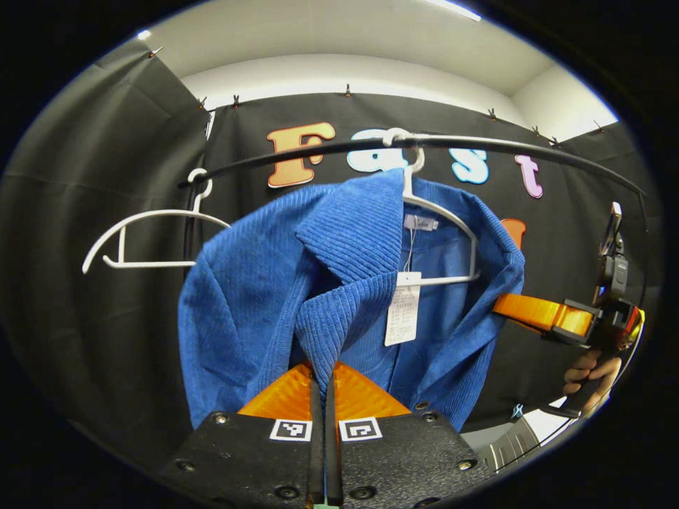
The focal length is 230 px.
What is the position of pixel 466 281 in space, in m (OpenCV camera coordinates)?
(0.144, 0.033, 0.225)

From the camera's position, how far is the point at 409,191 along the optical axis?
213 millimetres

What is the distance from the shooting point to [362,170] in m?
0.763

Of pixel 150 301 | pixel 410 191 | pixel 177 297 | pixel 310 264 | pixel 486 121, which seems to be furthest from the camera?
pixel 486 121

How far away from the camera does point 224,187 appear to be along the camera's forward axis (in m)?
0.788

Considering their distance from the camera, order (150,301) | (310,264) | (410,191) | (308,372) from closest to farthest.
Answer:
(308,372)
(310,264)
(410,191)
(150,301)

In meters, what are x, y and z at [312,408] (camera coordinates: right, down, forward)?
(-0.010, 0.076, 0.077)

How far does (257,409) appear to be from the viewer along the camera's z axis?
6.9 cm

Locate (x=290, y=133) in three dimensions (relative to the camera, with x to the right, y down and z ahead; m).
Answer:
(-0.189, -0.553, 0.775)

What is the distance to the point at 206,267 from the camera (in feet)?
0.425

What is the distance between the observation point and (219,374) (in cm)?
13.5

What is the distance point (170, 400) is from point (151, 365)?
0.186 m

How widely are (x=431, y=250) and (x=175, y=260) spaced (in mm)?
768

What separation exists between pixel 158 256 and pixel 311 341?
70.3 cm

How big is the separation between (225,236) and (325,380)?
0.119 metres

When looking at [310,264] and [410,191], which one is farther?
[410,191]

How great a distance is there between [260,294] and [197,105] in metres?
1.102

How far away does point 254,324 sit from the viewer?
5.81 inches

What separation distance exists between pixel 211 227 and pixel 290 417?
0.892 meters

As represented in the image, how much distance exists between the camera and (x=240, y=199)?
2.581ft

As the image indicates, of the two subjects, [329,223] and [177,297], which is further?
[177,297]

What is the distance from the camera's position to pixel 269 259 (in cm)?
14.8

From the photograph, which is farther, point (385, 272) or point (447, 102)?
point (447, 102)
